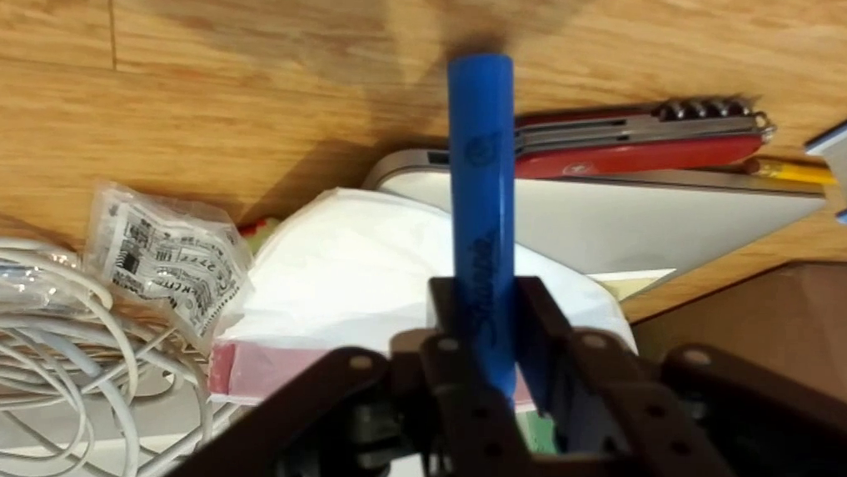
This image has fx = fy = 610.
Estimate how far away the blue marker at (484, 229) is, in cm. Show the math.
Actual span ≈ 1.6 cm
Edges: (452, 230), (514, 229)
Span in the image = √((514 − 452)² + (230 − 229)²) = 62 px
Depth = focal length × actual span / span in the image = 610 × 1.6 / 62 = 15.7 cm
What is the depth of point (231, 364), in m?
0.271
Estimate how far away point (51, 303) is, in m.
0.253
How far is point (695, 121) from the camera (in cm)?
19.7
